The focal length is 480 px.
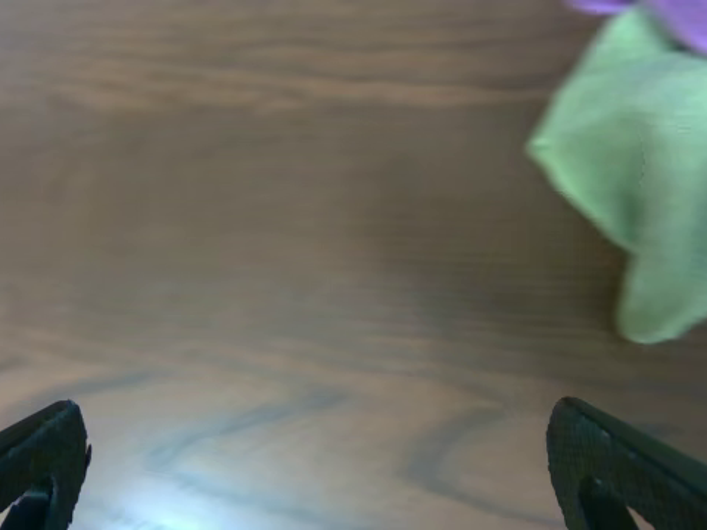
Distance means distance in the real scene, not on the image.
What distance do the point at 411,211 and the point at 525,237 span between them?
65 mm

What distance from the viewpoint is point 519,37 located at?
0.32 meters

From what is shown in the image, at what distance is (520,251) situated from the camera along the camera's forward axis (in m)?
0.28

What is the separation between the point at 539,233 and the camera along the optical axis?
11.03 inches

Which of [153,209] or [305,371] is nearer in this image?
[305,371]

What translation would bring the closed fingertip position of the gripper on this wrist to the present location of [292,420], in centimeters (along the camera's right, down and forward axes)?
(-2.4, 4.9, 16.2)

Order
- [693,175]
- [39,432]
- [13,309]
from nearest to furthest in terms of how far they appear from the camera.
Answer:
[39,432], [693,175], [13,309]

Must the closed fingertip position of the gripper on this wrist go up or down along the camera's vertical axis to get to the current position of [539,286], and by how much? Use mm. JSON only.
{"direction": "up", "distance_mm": 23}

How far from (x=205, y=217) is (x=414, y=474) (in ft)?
0.63

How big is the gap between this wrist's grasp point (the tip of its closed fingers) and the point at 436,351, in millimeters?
178

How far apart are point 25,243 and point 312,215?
192mm

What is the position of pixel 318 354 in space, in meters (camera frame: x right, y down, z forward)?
(-0.020, 0.050, 0.266)

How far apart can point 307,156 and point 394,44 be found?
0.328ft

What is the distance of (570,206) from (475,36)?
132 mm

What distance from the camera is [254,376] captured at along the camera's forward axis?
0.867ft

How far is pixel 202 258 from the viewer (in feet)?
0.94

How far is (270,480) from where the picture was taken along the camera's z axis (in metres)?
0.25

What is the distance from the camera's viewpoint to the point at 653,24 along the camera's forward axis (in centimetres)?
28.1

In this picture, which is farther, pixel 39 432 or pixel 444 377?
pixel 444 377

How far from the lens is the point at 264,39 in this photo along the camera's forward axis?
13.06 inches

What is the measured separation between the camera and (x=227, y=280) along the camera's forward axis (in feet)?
0.92

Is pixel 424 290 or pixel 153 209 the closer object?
pixel 424 290

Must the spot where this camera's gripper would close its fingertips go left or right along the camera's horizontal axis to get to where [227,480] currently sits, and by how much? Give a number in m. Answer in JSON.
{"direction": "left", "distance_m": 0.058}

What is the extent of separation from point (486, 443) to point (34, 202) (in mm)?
318

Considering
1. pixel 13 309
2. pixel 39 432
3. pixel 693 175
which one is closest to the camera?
pixel 39 432

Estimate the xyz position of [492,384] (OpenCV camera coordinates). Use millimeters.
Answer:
(72, 63, 257)

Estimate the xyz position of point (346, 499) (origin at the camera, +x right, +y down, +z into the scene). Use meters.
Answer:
(-0.004, 0.120, 0.244)
